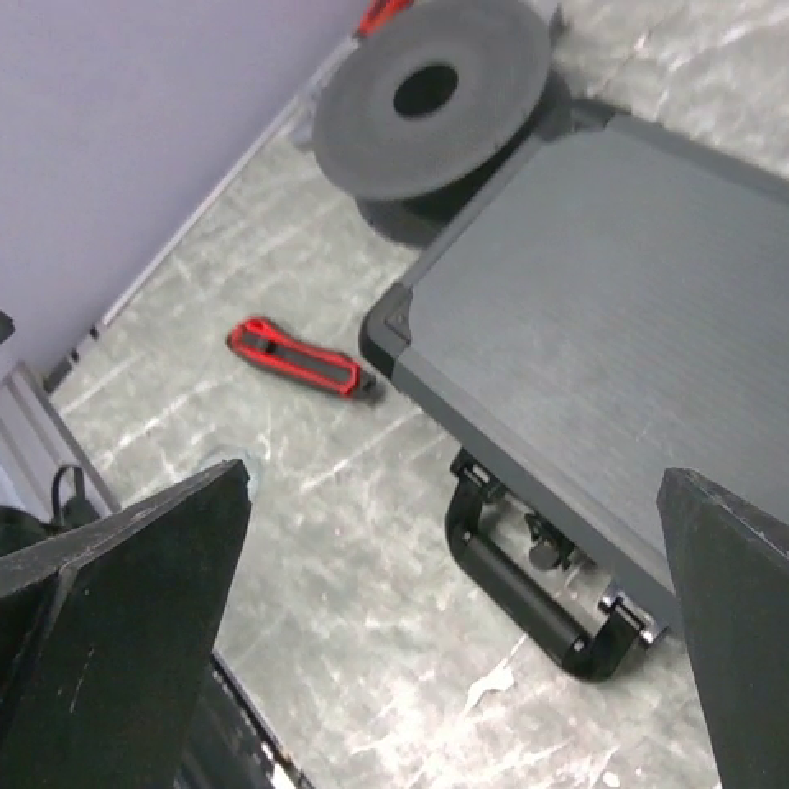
Q: Hey, is the handle at (288, 357) within 200mm of your fingertips right now?
A: No.
